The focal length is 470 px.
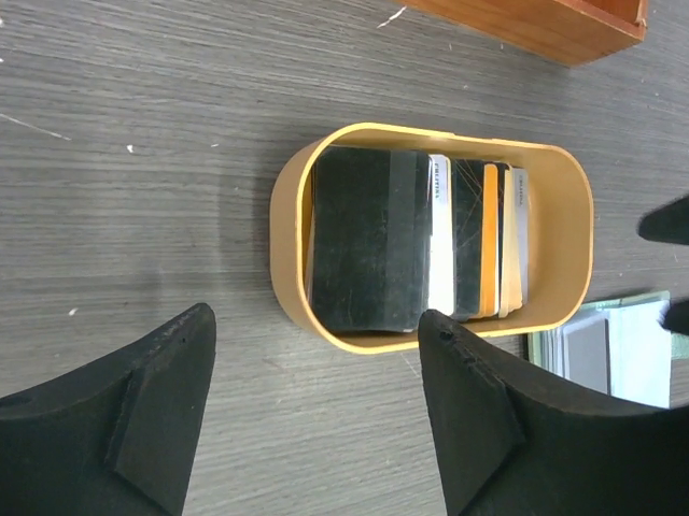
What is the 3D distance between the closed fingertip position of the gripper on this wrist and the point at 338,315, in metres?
0.07

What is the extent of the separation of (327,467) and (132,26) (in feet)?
0.76

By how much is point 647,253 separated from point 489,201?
20.6cm

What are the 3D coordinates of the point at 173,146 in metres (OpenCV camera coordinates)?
(-0.076, -0.049, 0.203)

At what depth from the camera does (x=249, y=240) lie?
22.2 cm

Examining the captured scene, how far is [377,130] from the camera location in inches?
8.16

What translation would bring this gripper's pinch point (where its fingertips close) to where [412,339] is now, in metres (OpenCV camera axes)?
(0.042, 0.020, 0.074)

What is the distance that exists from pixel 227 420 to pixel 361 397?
0.244ft

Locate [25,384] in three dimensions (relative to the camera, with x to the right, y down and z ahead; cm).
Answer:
(-12.8, 5.1, 17.8)

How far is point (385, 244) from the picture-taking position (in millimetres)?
223

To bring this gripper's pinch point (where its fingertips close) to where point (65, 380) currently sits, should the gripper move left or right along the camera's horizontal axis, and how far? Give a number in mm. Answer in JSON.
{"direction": "left", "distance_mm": 43}

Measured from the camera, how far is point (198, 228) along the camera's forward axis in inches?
8.25

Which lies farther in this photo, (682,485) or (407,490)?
(407,490)

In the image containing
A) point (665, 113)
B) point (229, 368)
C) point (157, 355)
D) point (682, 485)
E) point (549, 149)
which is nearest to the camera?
point (682, 485)

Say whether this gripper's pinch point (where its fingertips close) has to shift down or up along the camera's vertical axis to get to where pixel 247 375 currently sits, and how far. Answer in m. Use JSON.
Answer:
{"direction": "down", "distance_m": 0.038}

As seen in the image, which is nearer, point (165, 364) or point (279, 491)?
point (165, 364)

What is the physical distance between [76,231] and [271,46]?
0.12m

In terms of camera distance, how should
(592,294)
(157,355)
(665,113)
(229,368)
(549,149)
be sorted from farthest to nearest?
(665,113) → (592,294) → (549,149) → (229,368) → (157,355)

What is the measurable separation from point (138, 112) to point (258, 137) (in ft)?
0.18

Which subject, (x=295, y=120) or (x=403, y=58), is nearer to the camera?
(x=295, y=120)

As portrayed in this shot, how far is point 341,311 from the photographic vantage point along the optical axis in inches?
8.56

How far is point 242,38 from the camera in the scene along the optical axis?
0.711 ft

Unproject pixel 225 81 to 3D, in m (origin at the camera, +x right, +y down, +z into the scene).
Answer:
(-0.055, -0.082, 0.213)

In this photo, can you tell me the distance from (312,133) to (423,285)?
0.09 m

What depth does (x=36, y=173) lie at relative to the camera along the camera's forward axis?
17.8cm

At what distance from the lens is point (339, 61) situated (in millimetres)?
242

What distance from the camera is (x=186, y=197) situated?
20.7cm
